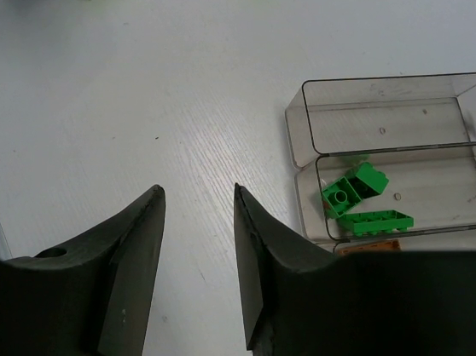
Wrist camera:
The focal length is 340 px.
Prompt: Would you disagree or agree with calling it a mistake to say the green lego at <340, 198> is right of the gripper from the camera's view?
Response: disagree

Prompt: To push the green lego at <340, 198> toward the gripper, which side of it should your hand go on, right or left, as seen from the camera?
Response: right

